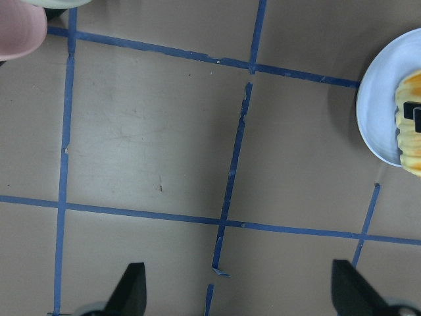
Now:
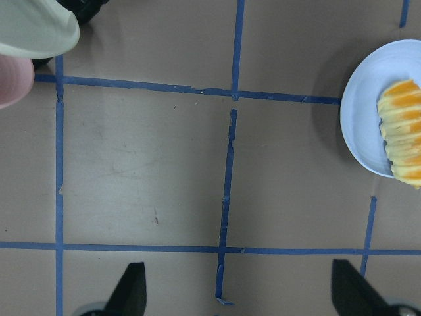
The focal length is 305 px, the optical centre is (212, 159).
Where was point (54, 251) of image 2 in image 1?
[56, 209]
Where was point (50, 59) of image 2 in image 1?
[64, 11]
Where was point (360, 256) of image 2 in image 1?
[357, 240]
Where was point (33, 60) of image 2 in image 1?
[46, 11]
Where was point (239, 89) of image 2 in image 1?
[256, 62]
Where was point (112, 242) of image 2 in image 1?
[115, 206]
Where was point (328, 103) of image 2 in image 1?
[345, 86]
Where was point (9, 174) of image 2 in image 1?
[15, 129]
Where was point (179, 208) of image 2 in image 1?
[185, 178]
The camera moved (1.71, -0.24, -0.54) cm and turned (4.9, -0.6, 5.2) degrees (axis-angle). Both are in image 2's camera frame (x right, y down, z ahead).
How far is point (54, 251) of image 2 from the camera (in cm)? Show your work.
Same point in image 1: (56, 209)
Lens distortion: small
With the camera's turn undone = (56, 209) rotated by (-4.9, 0.6, -5.2) degrees = (63, 250)
Disparity in x = 63 - 54 = 9 px, too small to triangulate
Estimated depth: about 44.8 cm
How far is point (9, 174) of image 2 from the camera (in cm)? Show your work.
Same point in image 1: (15, 129)
Lens distortion: small
With the camera's turn undone = (15, 129) rotated by (-4.9, 0.6, -5.2) degrees = (19, 173)
Disparity in x = 19 - 9 = 10 px
Pixels from centre = 19 - 212 = -193 px
Depth = (focal length * move right - pixels from centre * move ahead) / disparity = (305 * 1.71 - (-193) * (-0.54)) / 10 = (521.55 - 104.22) / 10 = 417.33 / 10 = 41.7 cm
